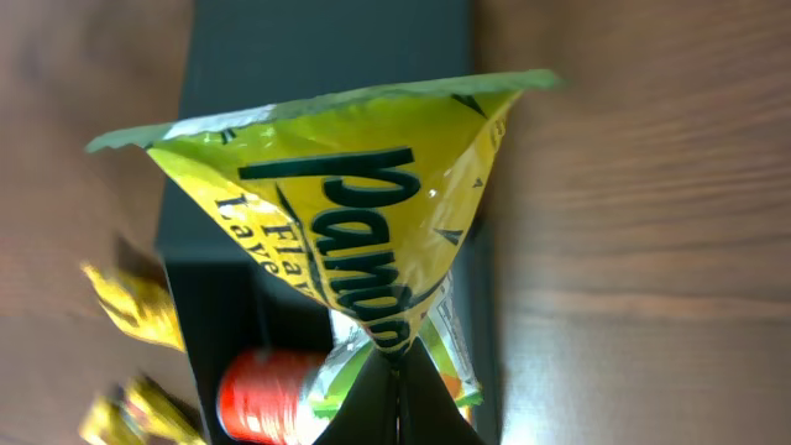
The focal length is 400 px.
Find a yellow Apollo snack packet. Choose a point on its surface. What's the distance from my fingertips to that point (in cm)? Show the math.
Where the fingertips would meet: pixel (390, 368), depth ≈ 9.5 cm
Yellow Apollo snack packet: pixel (136, 302), depth ≈ 34.8 cm
Forward = object depth - fingertip depth = 34.8 - 9.5 = 25.3 cm
Right of the fingertips ≈ -22.3 cm
Down from the fingertips ≈ 3.7 cm
Total distance = √(forward² + right² + down²) = √(25.3² + (-22.3)² + 3.7²) = 33.9 cm
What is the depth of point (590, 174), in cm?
23.5
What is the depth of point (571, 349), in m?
0.26
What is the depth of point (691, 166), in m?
0.22
